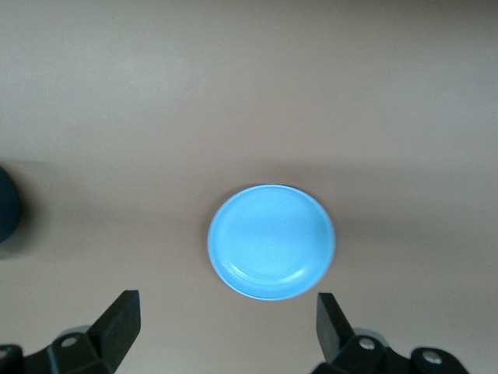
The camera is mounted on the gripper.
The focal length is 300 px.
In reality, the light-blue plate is 20.2 cm wide.
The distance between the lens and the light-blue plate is 49.5 cm.
